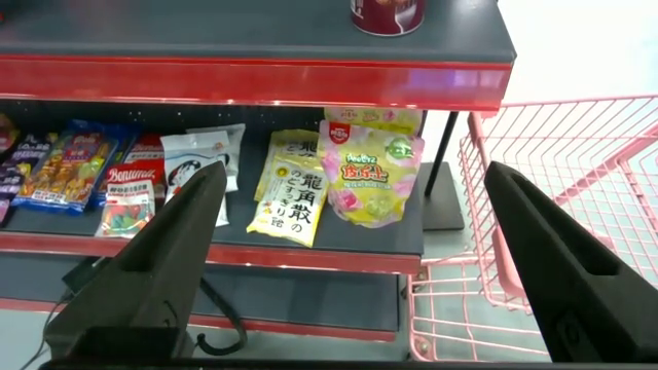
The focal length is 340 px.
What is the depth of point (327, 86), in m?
0.291
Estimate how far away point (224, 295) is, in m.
0.989
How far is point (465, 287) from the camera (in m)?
1.007
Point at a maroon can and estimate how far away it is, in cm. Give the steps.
Pixel: (382, 16)
Edge pixels: (352, 17), (423, 17)
Apparent size = 423 - 352 = 71 px
Physical size ~ 6.0 cm
Distance from the camera = focal length * physical size / apparent size = 340 * 6.0 / 71 = 28.7 cm
